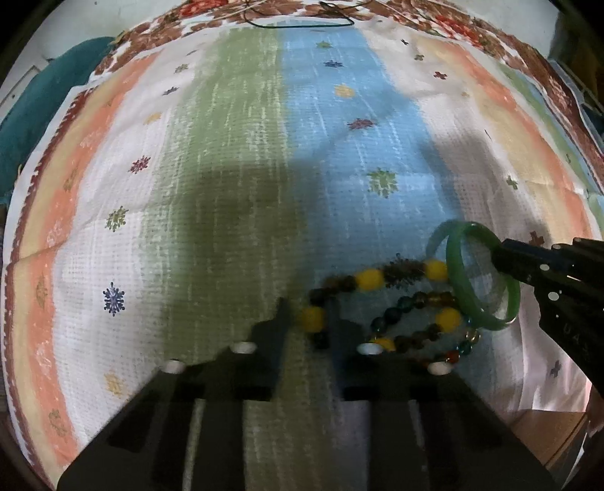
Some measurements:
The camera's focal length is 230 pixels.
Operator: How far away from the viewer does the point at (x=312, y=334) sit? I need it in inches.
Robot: It's roughly 4.4 in from the lens.
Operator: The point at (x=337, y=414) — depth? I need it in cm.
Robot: Estimated at 9.6 cm.
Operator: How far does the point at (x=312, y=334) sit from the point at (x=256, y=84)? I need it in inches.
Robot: They're about 8.7 in apart.
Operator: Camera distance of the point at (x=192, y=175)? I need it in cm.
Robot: 14.3 cm or so.
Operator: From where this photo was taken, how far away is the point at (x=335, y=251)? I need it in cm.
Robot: It's 12.6 cm away.
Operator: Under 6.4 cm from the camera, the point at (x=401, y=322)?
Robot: No
